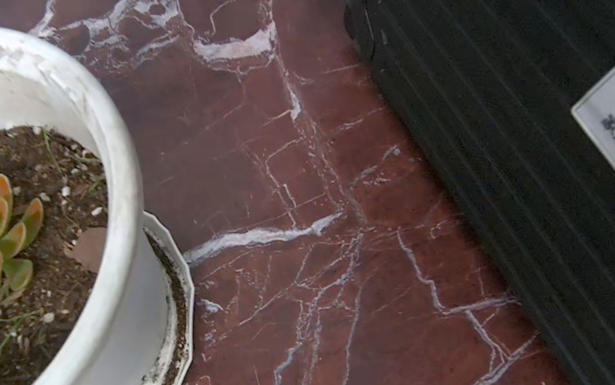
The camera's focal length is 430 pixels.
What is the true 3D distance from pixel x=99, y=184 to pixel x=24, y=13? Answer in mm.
~267 mm
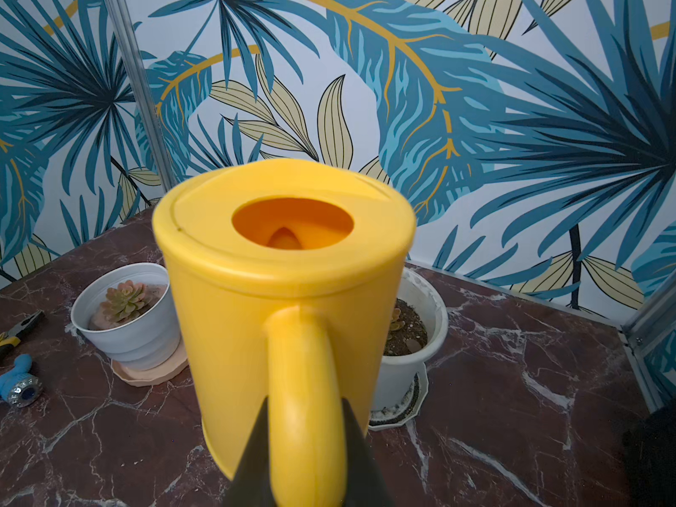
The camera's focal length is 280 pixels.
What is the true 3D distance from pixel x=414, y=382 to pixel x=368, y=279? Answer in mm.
~425 mm
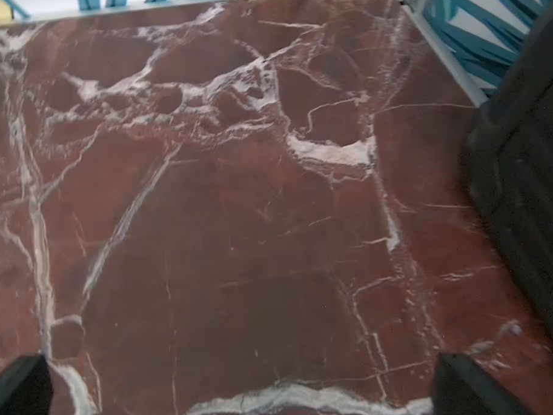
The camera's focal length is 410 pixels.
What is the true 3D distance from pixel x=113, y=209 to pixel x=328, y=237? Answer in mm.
~140 mm
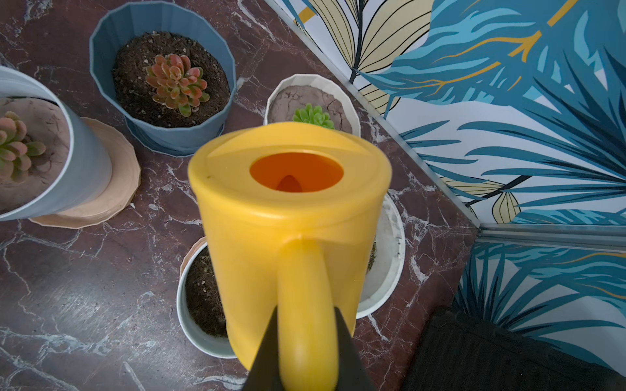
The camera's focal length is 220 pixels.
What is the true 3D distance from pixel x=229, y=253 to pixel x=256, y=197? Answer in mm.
~26 mm
